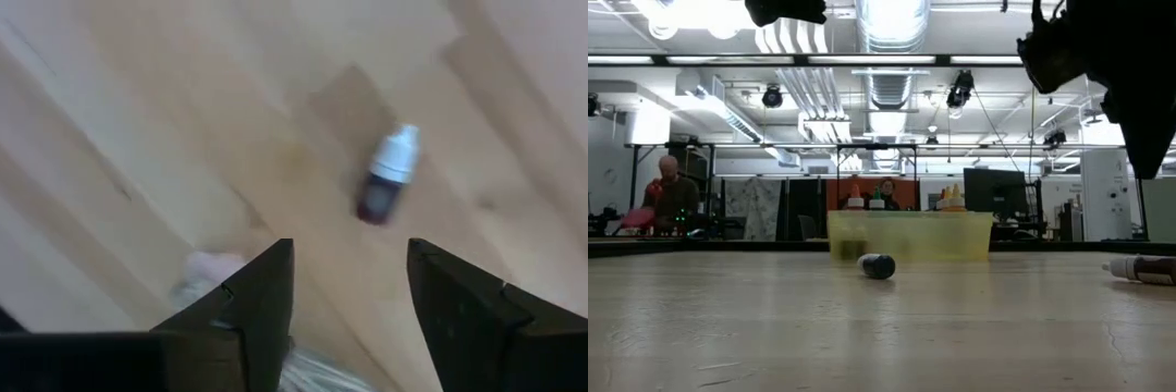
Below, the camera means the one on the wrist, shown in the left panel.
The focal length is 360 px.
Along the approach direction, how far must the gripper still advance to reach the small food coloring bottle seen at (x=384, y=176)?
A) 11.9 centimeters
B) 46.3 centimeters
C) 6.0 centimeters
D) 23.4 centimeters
C
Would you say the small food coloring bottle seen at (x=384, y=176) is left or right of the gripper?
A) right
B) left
A
